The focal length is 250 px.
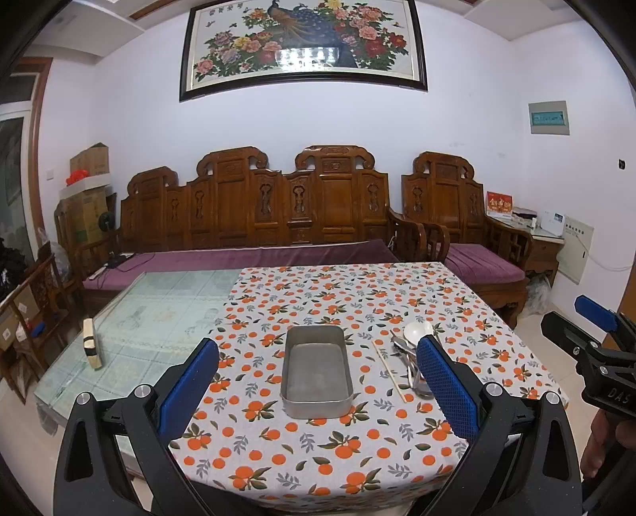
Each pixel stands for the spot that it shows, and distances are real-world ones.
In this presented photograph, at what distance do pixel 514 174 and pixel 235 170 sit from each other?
87.65 inches

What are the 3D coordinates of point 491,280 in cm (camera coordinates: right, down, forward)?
(91.1, 5.2, 104.9)

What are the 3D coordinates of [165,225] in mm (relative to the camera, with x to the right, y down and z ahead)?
(-1135, -336, 1550)

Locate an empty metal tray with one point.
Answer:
(317, 377)

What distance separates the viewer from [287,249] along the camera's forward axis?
149.4 cm

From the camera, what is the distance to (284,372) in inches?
16.53

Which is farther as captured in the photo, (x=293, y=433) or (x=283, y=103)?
(x=283, y=103)

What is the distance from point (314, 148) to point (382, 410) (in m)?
1.518

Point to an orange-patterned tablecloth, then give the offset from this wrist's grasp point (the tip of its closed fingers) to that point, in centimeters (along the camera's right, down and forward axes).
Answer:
(318, 449), offset (0.1, 24.9, 18.2)

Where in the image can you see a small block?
(90, 343)

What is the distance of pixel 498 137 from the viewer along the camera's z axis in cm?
136.3

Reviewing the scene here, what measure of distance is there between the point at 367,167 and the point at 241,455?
1.618 meters

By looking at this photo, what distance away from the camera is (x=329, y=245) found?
151.7 cm

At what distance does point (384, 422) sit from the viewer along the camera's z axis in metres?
0.351

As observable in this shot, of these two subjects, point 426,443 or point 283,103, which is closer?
point 426,443

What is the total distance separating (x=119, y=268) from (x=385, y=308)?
1653 millimetres

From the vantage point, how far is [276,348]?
21.37 inches

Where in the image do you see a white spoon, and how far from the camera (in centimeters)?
[417,330], 55.3 centimeters

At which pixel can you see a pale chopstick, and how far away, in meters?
(389, 371), 0.459 meters

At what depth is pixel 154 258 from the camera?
4.695 ft

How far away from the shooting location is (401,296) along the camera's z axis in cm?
73.9
